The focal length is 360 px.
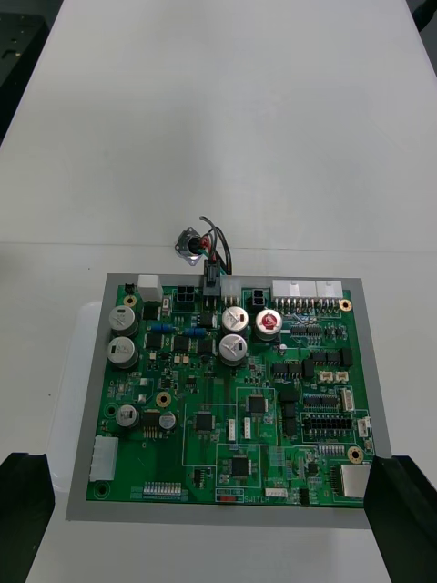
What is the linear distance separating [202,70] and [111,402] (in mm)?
619

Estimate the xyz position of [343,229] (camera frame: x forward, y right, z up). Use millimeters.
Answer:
(468, 171, 83)

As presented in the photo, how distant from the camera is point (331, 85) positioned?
615 millimetres

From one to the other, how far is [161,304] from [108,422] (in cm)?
8.7

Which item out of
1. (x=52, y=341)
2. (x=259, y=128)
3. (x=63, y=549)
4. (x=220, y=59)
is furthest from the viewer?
(x=220, y=59)

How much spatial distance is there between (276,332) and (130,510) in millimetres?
138

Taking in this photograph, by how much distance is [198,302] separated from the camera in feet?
0.863

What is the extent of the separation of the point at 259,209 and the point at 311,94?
10.84 inches

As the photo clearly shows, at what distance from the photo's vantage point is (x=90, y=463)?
0.216 metres

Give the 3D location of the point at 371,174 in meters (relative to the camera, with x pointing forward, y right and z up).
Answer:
(0.515, 0.229, 0.171)

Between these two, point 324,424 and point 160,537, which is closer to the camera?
point 324,424

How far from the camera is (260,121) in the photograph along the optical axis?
0.570 m

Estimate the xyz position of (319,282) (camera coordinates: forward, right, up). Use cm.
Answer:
(26.0, 7.7, 0.7)

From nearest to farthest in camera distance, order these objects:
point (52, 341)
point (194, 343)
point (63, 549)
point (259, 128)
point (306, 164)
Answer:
point (194, 343) < point (63, 549) < point (52, 341) < point (306, 164) < point (259, 128)

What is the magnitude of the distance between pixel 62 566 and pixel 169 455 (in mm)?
195

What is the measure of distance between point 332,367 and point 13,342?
1.117ft

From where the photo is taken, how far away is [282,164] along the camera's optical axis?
52.5cm

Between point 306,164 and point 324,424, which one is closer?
point 324,424

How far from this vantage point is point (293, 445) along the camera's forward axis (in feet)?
0.724

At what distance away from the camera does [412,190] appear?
0.500 meters

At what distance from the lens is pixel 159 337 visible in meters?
0.250

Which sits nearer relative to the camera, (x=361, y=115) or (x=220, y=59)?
(x=361, y=115)

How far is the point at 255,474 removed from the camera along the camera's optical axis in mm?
214
